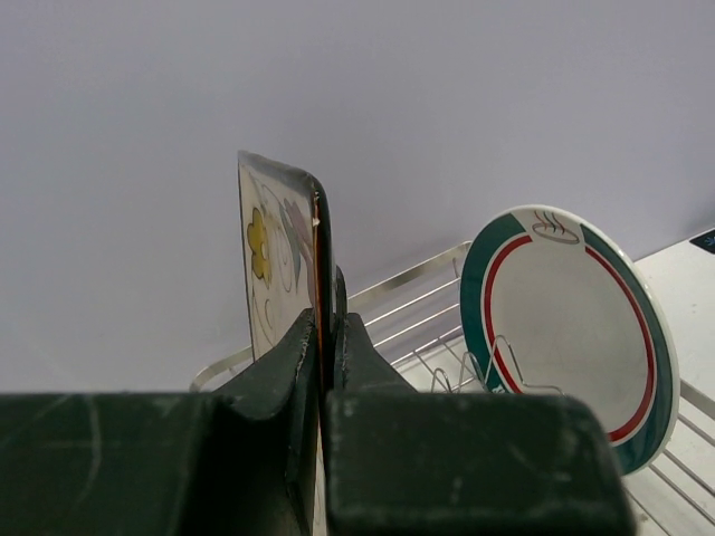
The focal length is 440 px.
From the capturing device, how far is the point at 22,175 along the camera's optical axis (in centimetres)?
28.1

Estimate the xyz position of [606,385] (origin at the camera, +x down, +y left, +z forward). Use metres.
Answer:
(0.077, -0.174, 0.294)

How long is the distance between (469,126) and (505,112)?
3.4 centimetres

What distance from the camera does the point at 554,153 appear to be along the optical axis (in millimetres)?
408

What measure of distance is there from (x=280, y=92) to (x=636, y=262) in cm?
45.0

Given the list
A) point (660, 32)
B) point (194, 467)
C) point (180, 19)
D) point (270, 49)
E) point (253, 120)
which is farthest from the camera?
point (660, 32)

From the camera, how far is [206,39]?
274 millimetres

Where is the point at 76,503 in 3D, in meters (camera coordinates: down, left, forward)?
(0.015, 0.018, 0.029)

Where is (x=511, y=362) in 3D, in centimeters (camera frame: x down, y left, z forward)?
(7.8, -14.0, 37.8)

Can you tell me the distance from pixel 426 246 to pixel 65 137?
301 mm

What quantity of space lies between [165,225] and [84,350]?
0.134 m

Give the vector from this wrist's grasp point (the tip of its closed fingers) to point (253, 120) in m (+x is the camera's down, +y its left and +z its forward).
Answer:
(-0.124, 0.063, 0.160)

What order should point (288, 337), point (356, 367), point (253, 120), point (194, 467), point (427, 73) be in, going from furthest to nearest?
point (427, 73) → point (253, 120) → point (288, 337) → point (356, 367) → point (194, 467)

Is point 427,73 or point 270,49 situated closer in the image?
point 270,49

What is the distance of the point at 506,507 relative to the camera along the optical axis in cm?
2.9

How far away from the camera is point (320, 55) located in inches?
11.80

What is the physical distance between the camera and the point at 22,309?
1.073 ft

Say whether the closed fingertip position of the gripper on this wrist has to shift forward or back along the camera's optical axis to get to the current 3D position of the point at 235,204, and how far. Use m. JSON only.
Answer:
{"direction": "forward", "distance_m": 0.190}

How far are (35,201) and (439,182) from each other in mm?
309

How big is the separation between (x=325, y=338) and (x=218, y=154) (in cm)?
24.0

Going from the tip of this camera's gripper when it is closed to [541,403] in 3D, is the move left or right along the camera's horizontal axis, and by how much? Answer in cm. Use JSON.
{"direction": "right", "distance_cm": 2.0}

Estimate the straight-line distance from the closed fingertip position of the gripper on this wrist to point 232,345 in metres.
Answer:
0.287

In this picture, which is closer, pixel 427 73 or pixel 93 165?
pixel 93 165

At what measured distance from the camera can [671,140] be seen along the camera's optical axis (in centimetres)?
44.0

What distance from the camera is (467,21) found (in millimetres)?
318

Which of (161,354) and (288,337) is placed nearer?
(288,337)

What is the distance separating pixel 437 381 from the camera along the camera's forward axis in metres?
0.447
